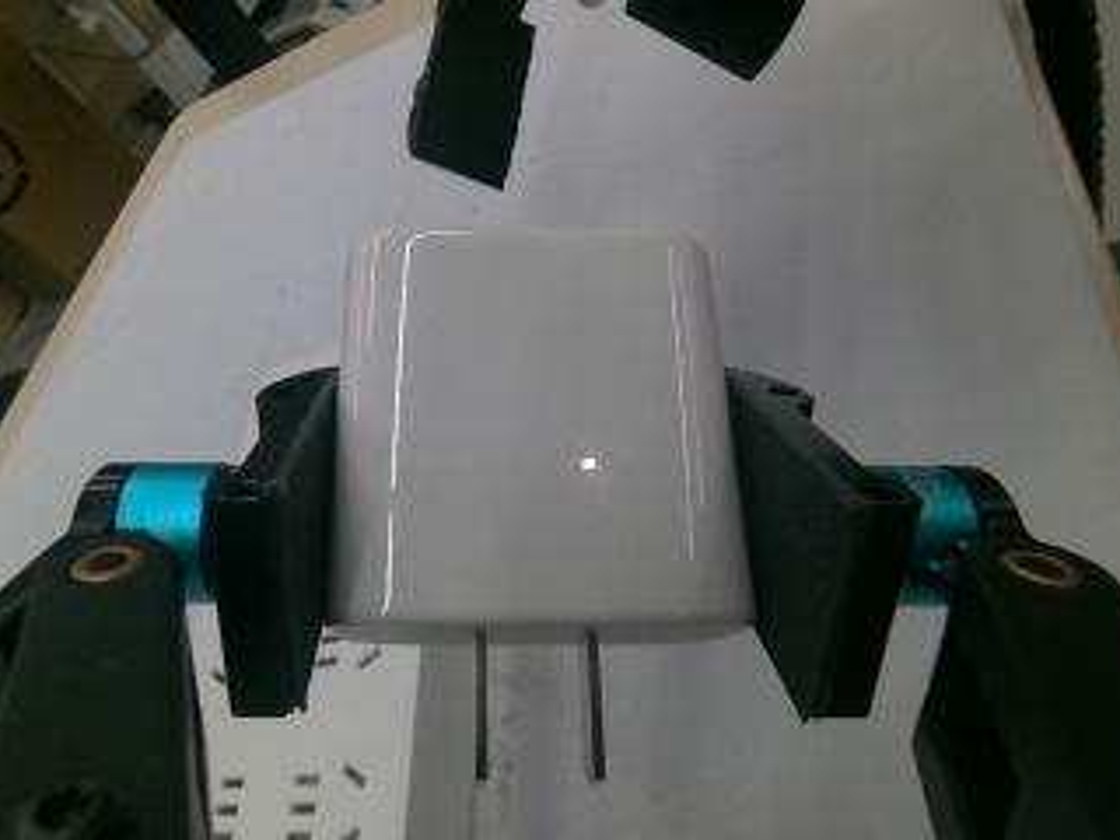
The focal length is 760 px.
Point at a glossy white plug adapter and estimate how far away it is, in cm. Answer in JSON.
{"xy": [537, 516], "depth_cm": 8.2}
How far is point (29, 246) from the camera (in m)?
2.516
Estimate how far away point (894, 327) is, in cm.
20.7
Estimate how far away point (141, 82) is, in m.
2.765
